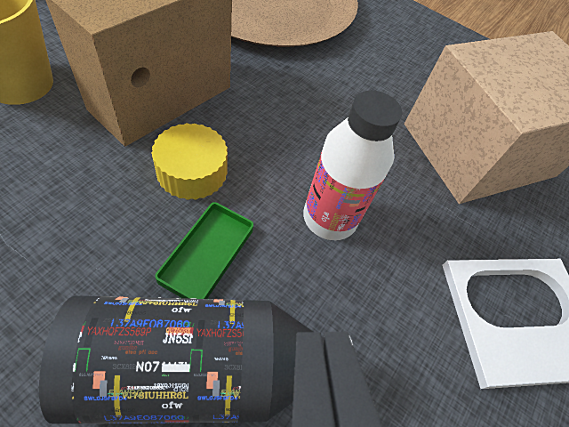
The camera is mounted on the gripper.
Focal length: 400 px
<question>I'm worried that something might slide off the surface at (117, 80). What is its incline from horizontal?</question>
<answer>90°</answer>
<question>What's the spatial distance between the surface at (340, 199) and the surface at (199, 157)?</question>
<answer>120 mm</answer>
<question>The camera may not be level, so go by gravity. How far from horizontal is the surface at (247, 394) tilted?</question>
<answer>44°</answer>
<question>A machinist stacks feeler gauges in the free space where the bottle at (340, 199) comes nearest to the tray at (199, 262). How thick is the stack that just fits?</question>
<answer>45 mm</answer>
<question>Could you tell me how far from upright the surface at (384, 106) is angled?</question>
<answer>90°</answer>
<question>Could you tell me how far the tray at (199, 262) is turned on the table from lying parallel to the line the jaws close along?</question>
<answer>62°</answer>
